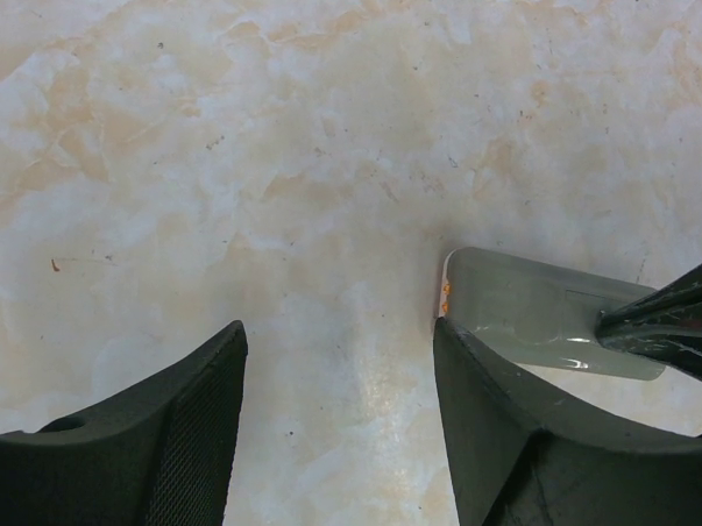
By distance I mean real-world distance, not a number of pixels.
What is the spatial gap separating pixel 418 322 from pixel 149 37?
6.53 inches

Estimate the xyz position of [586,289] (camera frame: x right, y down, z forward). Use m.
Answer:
(0.113, 0.013, 0.242)

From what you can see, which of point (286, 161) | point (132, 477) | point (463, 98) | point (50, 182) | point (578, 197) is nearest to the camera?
point (132, 477)

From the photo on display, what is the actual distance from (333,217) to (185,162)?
0.065 meters

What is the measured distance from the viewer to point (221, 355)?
0.370ft

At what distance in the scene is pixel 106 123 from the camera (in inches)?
7.54

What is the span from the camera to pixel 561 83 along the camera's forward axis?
28.1 centimetres

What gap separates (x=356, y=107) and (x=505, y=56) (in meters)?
0.096

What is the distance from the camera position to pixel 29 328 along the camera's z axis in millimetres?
174

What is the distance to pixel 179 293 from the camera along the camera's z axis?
19.4cm

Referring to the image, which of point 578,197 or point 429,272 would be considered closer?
point 429,272

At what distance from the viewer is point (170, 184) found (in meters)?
0.198

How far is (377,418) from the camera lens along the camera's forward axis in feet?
0.716

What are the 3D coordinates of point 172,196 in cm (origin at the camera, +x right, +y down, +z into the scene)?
(-7.0, -2.6, 19.7)

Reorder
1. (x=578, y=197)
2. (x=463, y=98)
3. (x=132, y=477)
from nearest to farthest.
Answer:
(x=132, y=477) < (x=463, y=98) < (x=578, y=197)

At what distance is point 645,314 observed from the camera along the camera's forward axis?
21.1 cm

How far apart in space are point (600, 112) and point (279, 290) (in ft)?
0.700

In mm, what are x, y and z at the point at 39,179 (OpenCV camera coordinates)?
(-114, -30, 181)

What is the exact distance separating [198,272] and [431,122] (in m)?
0.132

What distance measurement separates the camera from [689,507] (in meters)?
0.046

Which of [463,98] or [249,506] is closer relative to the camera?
[249,506]

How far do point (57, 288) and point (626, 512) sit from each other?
0.607 feet

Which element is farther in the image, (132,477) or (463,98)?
(463,98)
